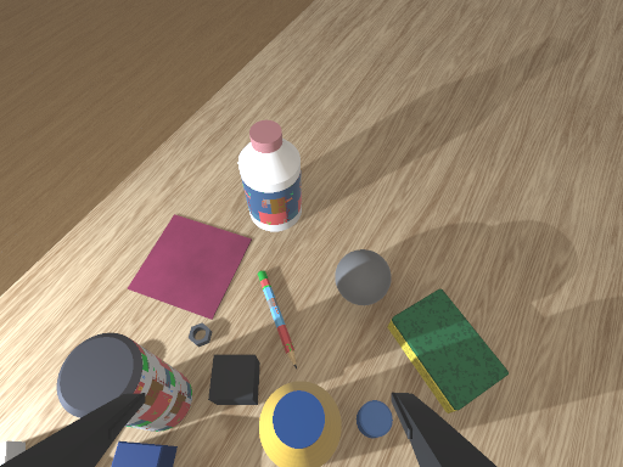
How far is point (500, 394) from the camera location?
36.6 centimetres

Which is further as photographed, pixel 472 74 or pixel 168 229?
pixel 472 74

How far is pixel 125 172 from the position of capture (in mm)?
1516

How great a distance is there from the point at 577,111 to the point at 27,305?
0.742 meters

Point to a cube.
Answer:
(235, 380)

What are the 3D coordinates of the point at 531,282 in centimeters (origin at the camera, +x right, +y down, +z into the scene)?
(24.0, 5.4, 42.4)

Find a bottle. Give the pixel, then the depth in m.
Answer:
(299, 426), 0.220 m

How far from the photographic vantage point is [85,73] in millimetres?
1809

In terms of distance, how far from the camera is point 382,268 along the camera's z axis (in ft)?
1.229

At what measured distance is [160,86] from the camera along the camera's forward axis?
1.765 m

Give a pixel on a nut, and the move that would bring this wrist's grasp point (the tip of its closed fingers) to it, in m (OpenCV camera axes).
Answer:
[196,330], offset (-0.098, 0.028, 0.226)

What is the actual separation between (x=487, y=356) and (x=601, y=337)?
14.0 cm

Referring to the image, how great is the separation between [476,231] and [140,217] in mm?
399

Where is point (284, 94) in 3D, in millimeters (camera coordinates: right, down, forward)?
(-40, -206, 573)

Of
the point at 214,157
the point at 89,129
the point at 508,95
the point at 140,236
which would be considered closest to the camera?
the point at 140,236

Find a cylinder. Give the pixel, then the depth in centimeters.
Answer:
[374, 418], 32.9 centimeters

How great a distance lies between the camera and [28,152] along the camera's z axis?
5.129ft

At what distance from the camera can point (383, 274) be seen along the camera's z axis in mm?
373

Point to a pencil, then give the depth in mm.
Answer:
(278,316), 394 mm

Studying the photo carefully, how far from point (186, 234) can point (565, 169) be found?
485mm

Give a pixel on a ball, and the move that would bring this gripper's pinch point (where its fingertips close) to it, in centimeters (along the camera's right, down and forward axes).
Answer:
(363, 277), offset (6.7, -2.7, 20.4)

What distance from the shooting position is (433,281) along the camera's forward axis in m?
0.424

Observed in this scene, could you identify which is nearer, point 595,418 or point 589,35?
point 595,418
